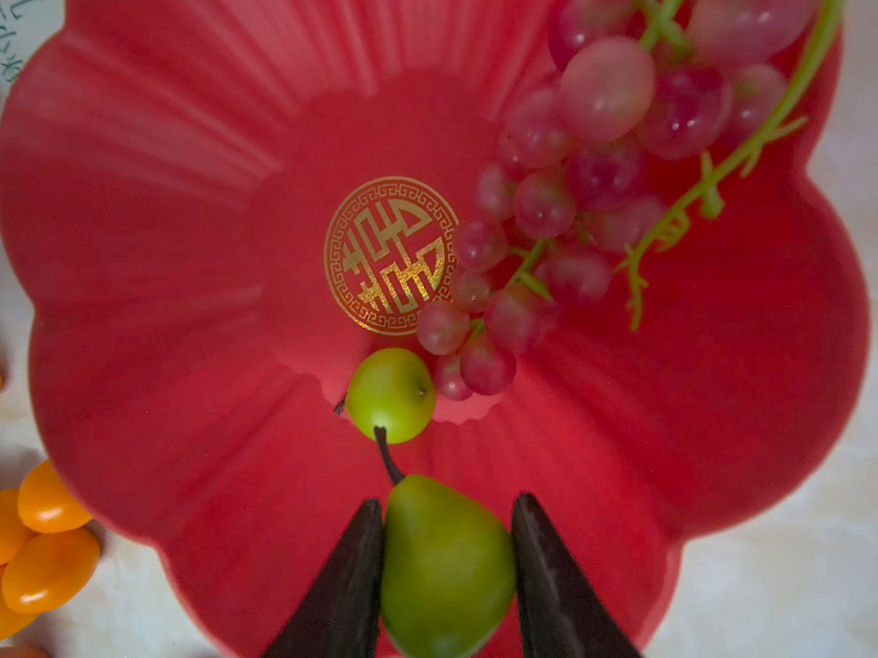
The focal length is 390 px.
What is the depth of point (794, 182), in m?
0.087
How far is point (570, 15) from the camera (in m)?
0.094
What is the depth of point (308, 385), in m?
0.167
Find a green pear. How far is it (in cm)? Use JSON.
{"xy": [448, 573], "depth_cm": 7.9}
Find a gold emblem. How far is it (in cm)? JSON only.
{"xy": [390, 263], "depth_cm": 15.7}
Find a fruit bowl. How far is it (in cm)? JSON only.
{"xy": [245, 117], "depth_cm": 15.5}
